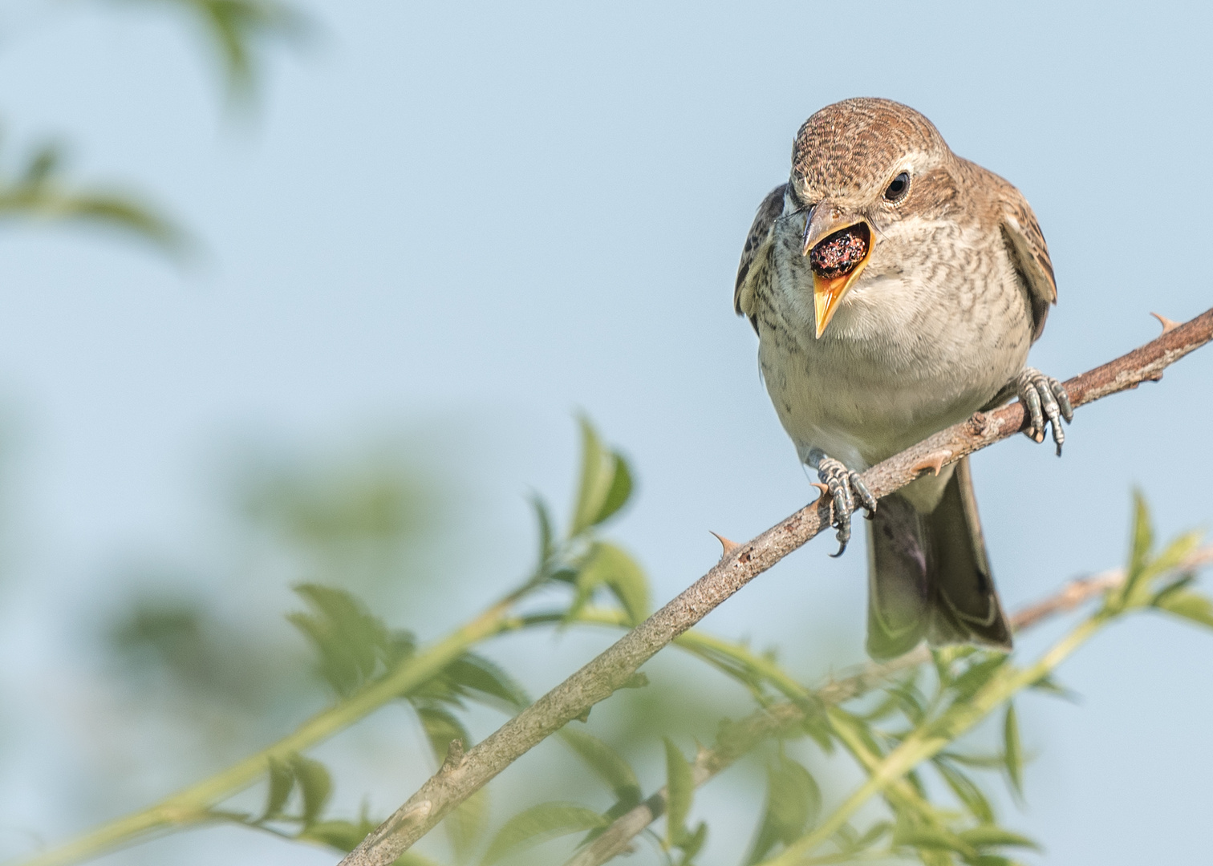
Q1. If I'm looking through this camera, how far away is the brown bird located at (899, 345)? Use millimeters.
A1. 354 millimeters

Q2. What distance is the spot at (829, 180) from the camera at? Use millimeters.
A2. 337 millimeters

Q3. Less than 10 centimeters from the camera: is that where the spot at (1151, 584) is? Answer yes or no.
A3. no

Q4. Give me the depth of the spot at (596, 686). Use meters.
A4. 0.194 meters

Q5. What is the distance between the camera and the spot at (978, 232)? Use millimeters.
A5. 365 millimeters

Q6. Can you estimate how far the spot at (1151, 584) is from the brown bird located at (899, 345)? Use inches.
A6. 4.3 inches

